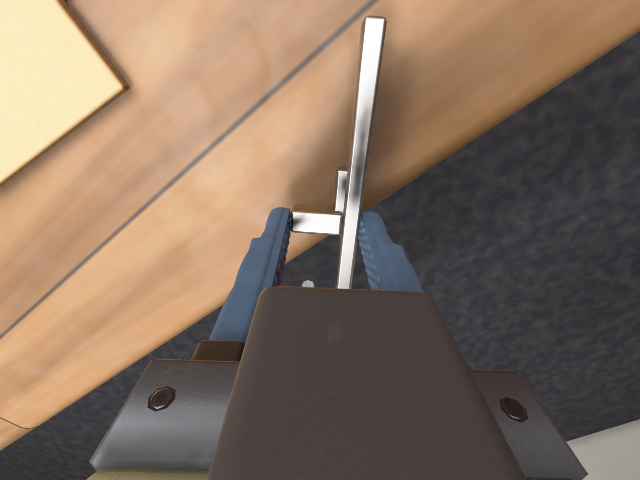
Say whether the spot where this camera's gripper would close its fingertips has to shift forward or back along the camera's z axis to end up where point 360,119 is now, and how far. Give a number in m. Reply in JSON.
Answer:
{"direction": "back", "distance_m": 0.031}

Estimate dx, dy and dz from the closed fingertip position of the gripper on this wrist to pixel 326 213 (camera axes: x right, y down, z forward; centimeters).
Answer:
(0.1, -0.5, -0.7)

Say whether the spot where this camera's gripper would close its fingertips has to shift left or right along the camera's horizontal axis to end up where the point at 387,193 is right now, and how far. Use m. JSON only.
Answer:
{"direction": "right", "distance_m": 0.041}

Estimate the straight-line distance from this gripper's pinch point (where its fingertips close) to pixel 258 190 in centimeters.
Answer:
5.0

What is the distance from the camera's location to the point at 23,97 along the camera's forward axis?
15.3cm

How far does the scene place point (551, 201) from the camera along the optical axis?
96.2 centimetres

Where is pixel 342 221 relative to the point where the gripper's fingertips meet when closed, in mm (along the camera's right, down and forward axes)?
(10, 0, -4)

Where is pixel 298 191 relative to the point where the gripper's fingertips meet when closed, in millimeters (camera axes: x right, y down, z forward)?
(-17, -21, 16)

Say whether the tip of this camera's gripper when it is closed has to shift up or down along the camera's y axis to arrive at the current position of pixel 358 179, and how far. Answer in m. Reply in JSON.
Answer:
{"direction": "up", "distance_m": 0.022}

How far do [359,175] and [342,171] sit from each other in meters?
0.01

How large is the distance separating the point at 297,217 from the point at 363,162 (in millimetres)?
47

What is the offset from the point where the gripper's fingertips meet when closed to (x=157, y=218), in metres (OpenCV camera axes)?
(-0.113, -0.004, 0.026)

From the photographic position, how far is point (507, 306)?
117.8cm

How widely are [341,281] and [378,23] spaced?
13.3cm

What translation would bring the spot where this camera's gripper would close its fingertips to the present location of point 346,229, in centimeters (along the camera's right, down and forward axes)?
(1.2, 0.4, -0.3)

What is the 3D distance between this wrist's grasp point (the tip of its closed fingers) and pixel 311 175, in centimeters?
3.3

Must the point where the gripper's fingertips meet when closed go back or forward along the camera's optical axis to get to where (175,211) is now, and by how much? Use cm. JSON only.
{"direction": "forward", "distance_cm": 2.4}

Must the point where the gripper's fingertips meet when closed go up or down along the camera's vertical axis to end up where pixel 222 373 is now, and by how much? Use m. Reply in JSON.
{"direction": "down", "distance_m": 0.038}

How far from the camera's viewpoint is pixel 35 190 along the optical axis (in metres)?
0.19

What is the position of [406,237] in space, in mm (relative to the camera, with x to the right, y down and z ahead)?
(312, -9, 1032)
